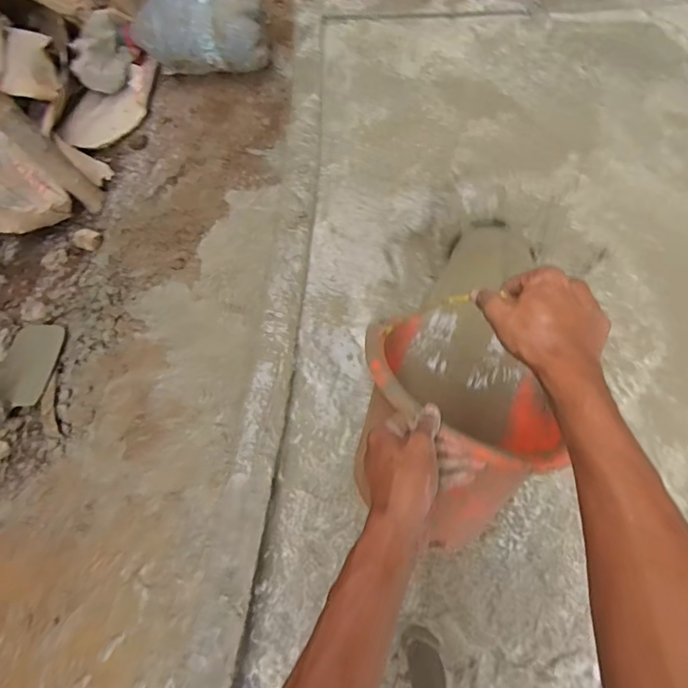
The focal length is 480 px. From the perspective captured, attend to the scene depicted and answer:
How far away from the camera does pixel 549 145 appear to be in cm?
111.9

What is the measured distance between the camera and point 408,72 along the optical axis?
1262 mm

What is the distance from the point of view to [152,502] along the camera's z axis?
119.5 cm

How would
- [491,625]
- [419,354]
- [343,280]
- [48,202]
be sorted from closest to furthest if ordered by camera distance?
[419,354]
[491,625]
[343,280]
[48,202]

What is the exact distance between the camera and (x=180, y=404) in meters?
1.271

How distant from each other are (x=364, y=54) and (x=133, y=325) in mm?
1008

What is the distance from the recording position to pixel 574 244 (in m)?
1.011

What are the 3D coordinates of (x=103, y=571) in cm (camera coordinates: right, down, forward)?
(-52.1, 48.6, 118.1)

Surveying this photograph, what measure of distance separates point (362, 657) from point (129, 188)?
1554 mm

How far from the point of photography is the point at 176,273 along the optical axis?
140.3cm

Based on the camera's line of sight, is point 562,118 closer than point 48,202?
Yes

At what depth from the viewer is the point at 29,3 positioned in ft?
4.945

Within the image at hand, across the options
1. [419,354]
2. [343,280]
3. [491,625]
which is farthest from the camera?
[343,280]

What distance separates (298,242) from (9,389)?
0.879m

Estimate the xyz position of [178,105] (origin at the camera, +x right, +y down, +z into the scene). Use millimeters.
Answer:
(-568, -832, 1619)

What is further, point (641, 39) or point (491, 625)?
point (641, 39)

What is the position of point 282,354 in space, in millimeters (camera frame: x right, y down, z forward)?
(-126, 13, 1039)

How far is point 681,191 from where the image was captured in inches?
40.33

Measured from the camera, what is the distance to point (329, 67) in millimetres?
1311

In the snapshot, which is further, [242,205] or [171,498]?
[242,205]

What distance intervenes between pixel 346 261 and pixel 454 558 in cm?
64.1

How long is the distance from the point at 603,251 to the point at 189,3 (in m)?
1.413

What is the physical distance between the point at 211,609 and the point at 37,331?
93.3 cm
